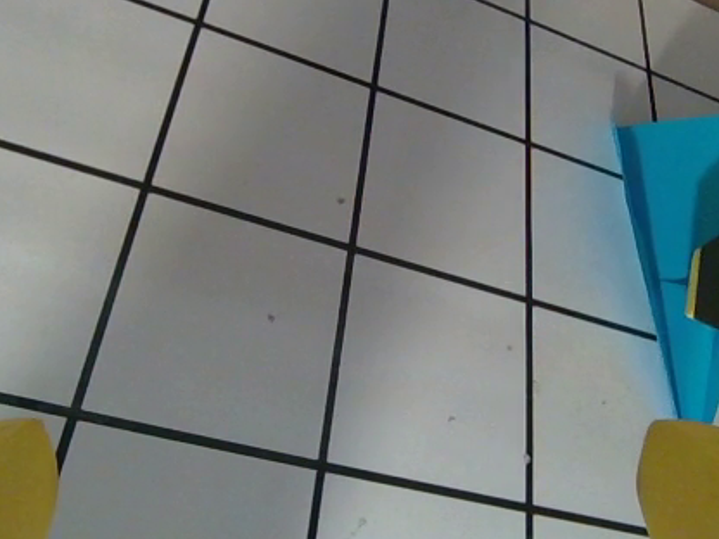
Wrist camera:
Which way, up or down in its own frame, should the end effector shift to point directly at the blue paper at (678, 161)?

Down

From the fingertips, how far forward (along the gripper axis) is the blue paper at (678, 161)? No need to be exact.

0.30 meters

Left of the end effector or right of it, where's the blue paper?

Right

